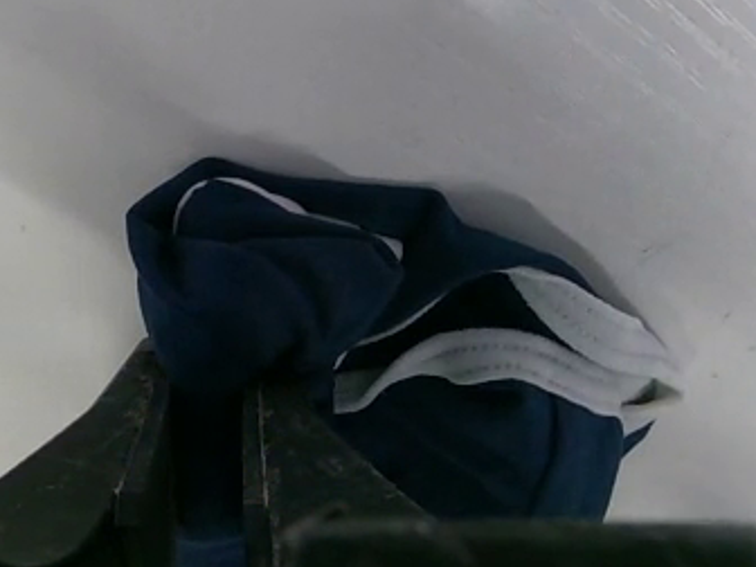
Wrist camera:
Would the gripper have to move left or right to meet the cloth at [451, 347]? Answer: Looks like right.
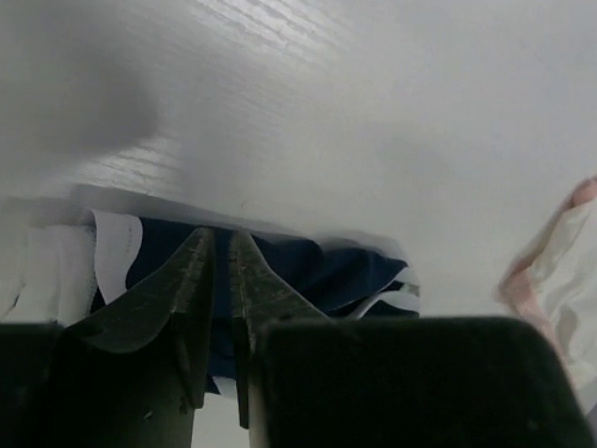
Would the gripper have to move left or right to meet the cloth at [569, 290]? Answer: Looks like right.
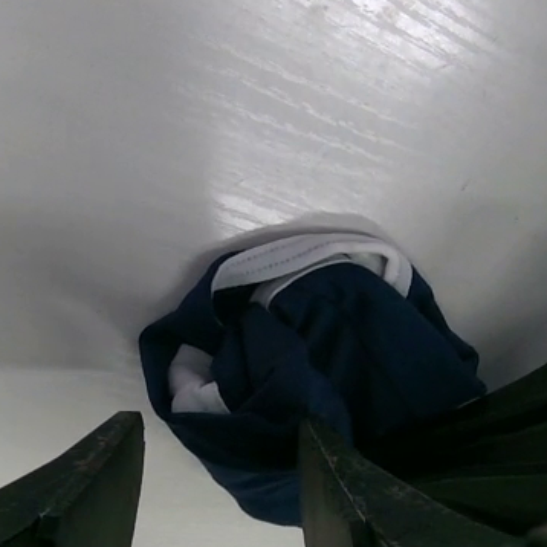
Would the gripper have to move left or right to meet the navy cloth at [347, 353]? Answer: Looks like right.
